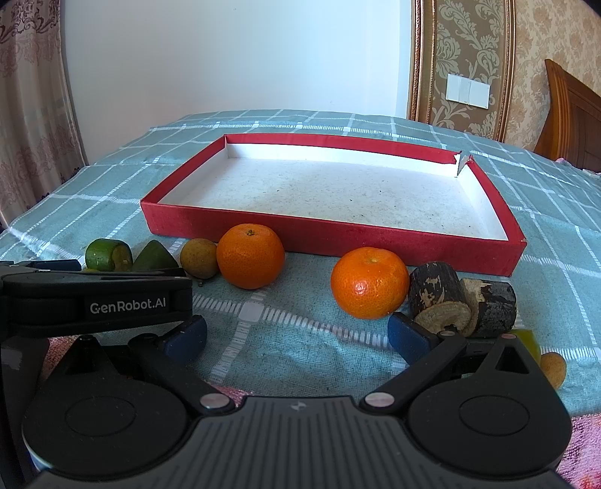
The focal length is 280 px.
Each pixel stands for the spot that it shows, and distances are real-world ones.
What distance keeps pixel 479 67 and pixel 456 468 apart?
3.359ft

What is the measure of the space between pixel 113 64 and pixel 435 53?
3.508ft

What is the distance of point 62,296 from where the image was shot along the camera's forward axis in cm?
6.3

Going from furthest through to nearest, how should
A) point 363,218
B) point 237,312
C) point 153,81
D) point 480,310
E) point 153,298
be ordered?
1. point 153,81
2. point 363,218
3. point 237,312
4. point 480,310
5. point 153,298

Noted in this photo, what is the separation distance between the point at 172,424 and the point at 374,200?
0.258m

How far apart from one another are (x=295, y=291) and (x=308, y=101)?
2.646 feet

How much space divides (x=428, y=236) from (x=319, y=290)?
0.080m

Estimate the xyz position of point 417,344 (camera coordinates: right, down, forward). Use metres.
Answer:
(0.047, 0.037, 0.100)

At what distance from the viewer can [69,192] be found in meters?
0.341

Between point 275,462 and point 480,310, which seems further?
point 480,310

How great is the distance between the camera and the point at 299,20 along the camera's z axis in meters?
0.643

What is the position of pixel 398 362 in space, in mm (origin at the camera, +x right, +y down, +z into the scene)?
(54, 59, 134)

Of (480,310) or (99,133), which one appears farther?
(99,133)

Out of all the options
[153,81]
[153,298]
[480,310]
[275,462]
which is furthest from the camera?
[153,81]

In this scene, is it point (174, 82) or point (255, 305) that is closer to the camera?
point (255, 305)

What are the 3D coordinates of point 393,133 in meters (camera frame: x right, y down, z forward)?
(0.179, -0.218, 0.472)

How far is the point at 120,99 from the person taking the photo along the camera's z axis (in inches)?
29.75

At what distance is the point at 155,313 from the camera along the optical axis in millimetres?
95

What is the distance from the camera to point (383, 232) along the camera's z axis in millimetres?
174

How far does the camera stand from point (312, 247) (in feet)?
0.643

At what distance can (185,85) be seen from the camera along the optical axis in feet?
2.495

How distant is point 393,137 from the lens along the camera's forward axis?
45.3cm

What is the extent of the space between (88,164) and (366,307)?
1.218 metres
